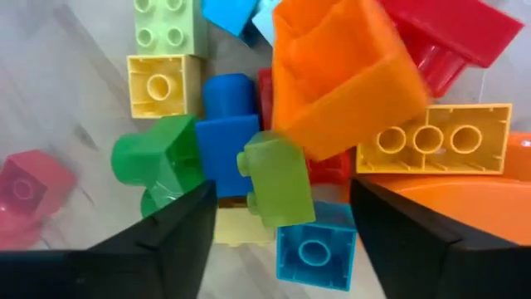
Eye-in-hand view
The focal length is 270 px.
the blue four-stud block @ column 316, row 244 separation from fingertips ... 28 mm.
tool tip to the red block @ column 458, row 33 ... 93 mm.
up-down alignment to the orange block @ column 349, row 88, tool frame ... 47 mm up.
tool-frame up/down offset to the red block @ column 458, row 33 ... 61 mm up.
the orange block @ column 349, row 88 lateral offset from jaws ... 9 mm to the right.
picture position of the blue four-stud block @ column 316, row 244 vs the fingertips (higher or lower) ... Lower.
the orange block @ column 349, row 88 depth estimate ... 60 mm.
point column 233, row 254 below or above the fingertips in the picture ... Below.
